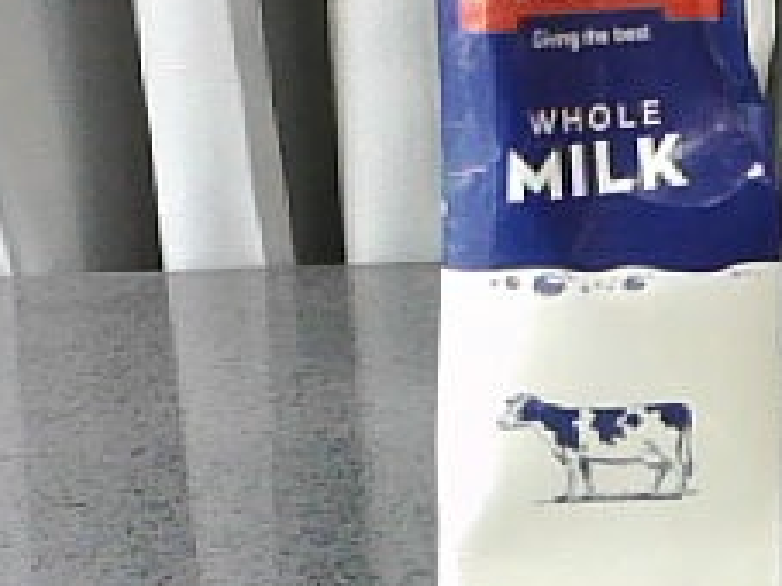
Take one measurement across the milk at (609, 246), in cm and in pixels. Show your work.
True size ≈ 6.4 cm
Endpoints: (444, 248), (781, 244)
Size in pixels = √((781 − 444)² + (248 − 244)²) = 337 px
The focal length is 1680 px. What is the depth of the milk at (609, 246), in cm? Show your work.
Depth = focal length × true size ÷ size in pixels = 1680 × 6.4 ÷ 337 = 31.9 cm
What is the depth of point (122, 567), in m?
0.459
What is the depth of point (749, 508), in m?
0.342
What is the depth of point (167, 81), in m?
0.728
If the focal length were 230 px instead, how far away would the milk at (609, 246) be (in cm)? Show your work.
Depth = focal length × true size ÷ size in pixels = 230 × 6.4 ÷ 337 = 4.4 cm
